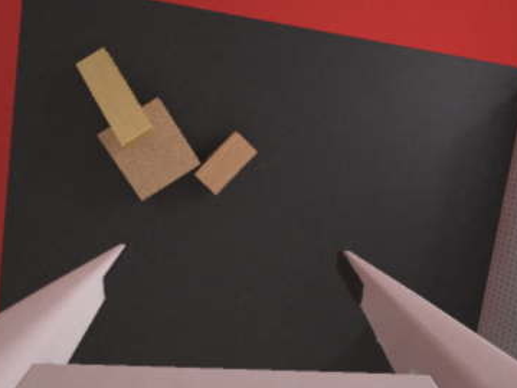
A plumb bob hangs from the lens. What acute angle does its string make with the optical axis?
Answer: 14°
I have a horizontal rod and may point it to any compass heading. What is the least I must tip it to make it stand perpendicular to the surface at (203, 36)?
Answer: 90°
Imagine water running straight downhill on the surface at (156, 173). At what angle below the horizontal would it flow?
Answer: 0°
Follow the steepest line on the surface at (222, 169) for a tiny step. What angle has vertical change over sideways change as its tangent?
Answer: 0°
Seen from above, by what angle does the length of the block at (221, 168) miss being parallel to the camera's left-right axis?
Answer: 45°
